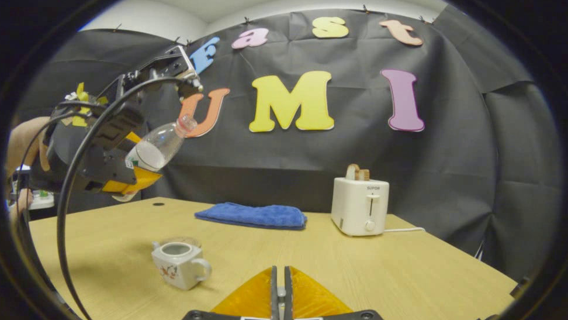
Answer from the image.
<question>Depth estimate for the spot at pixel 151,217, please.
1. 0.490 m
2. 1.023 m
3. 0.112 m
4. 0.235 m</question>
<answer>1</answer>
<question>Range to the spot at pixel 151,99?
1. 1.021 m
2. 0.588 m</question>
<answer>1</answer>
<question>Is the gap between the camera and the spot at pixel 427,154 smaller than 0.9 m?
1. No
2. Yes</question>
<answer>2</answer>
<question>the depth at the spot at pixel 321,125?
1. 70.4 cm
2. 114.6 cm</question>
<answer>1</answer>
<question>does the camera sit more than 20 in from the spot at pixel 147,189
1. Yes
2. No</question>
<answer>1</answer>
